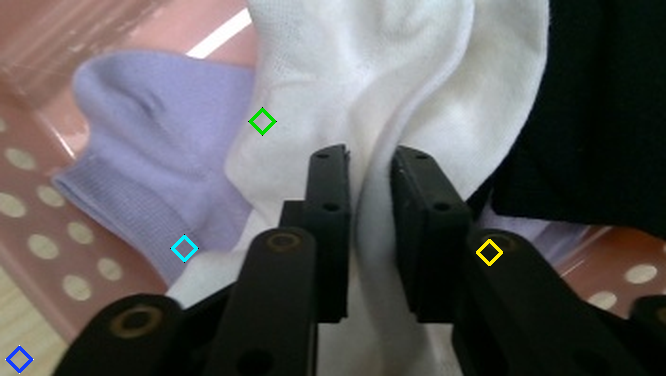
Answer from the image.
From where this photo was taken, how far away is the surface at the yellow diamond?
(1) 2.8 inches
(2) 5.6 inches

(1)

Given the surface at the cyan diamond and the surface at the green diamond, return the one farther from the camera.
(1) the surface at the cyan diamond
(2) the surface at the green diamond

(1)

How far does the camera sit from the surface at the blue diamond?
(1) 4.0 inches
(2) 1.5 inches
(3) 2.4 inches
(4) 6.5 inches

(4)

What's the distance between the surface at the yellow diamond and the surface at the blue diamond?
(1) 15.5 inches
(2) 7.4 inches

(2)

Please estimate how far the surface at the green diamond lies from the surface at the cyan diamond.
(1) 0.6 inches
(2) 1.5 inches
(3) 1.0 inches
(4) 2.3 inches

(4)

